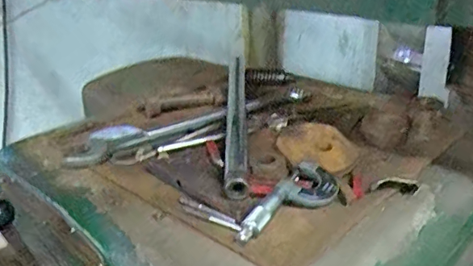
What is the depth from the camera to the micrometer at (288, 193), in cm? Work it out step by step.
Opposite edges: (237, 235), (339, 187)
Actual size across the line of sight ~ 10.6 cm
Size in the image = sqrt((339 - 237)**2 + (235 - 187)**2) = 113 px
Focal length ~ 470 px
Depth = focal length * actual size / size in the image = 470 * 10.6 / 113 = 44.1 cm
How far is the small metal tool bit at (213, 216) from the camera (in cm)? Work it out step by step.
Opposite edges: (178, 200), (241, 229)
Actual size across the line of sight ~ 6.7 cm
Size in the image = sqrt((241 - 178)**2 + (229 - 200)**2) = 69 px
Depth = focal length * actual size / size in the image = 470 * 6.7 / 69 = 45.6 cm
